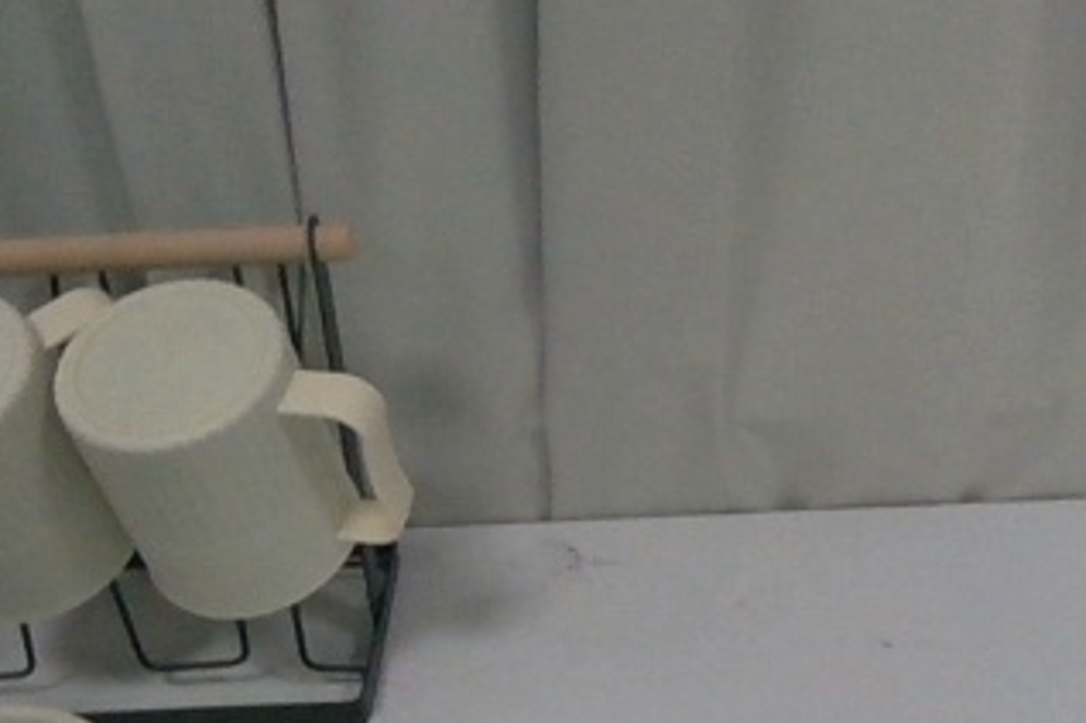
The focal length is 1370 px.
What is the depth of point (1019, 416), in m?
0.623
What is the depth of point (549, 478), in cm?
63.3
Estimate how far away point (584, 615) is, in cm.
58.5
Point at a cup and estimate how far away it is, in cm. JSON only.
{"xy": [190, 406], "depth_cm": 42.5}
